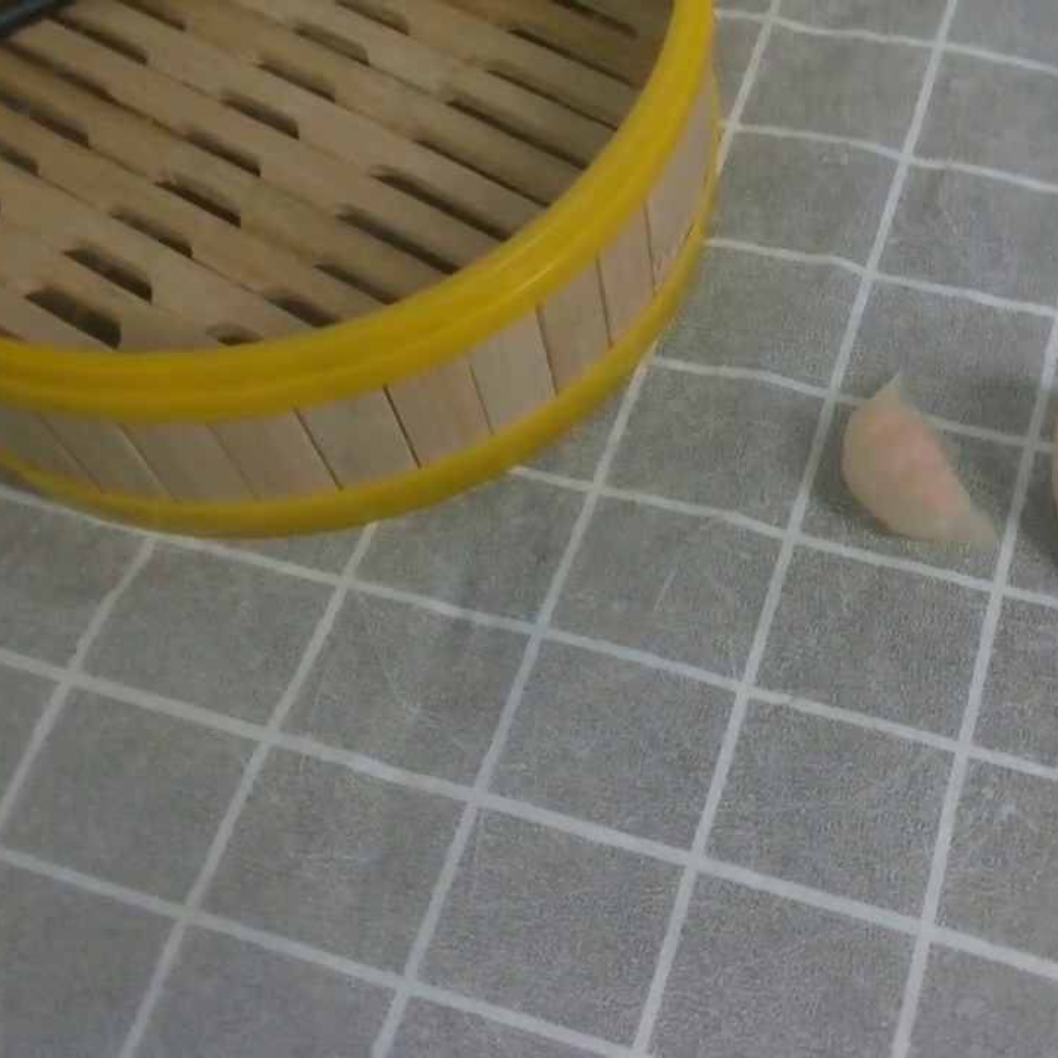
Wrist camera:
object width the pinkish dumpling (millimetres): 21
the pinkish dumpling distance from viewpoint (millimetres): 302
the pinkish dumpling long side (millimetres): 37
